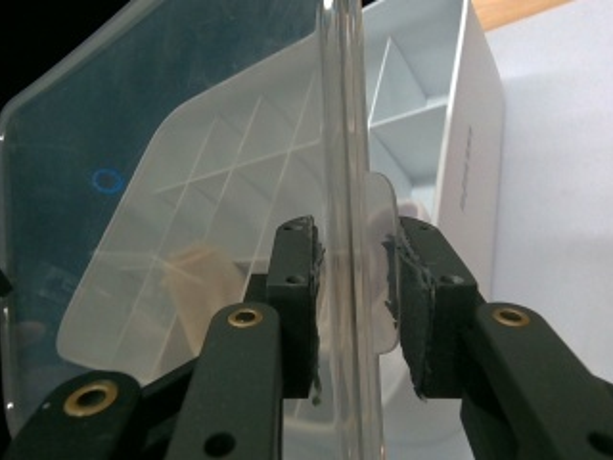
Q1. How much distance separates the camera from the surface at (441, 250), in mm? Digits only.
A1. 83

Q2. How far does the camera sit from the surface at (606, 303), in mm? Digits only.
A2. 167

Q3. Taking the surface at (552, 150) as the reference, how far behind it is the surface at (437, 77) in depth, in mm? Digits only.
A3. 56

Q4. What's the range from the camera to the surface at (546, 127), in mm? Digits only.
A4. 223

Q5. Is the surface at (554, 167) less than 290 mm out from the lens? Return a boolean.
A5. True

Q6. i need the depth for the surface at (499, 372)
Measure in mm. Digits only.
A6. 60

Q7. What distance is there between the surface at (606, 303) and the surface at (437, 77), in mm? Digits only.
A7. 171

